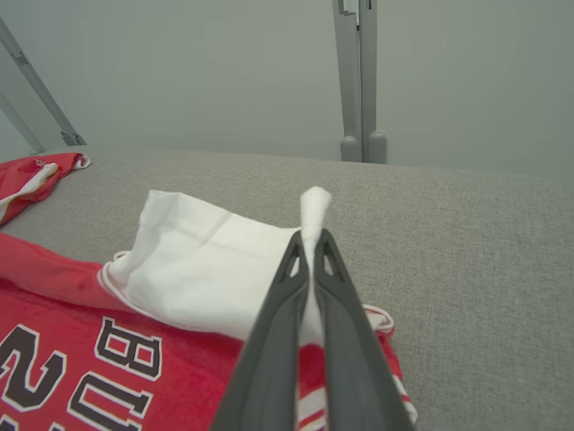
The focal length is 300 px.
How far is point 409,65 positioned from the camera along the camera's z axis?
19.87 inches

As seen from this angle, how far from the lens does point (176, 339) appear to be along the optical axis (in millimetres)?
194

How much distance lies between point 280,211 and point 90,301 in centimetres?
16.4

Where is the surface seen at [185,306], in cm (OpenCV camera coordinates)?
(-4.2, 3.8, 12.6)

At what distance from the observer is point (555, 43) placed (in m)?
0.398

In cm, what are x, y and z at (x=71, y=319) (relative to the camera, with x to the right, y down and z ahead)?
(-16.3, 7.9, 22.7)

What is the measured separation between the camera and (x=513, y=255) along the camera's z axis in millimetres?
200

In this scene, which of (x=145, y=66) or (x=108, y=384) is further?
(x=145, y=66)

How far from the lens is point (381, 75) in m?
0.536

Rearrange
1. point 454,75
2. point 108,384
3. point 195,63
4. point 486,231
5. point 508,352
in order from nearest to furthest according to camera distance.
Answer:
point 508,352, point 108,384, point 486,231, point 454,75, point 195,63

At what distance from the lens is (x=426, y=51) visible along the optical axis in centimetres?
47.9

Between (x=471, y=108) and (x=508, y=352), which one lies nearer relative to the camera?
(x=508, y=352)

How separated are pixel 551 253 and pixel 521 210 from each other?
0.049 metres

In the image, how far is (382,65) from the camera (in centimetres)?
52.4

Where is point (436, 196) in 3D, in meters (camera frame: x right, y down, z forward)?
(0.138, -0.017, 0.265)

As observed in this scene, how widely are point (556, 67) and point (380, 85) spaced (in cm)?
27.1

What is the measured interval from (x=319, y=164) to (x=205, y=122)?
509mm

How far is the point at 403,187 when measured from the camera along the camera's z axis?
288 mm

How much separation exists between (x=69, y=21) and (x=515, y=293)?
1.014m

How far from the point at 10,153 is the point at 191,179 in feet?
2.943

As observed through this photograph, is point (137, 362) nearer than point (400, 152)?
Yes

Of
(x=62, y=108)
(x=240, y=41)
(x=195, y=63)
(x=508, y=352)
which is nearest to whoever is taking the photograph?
(x=508, y=352)

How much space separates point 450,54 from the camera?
1.531 ft
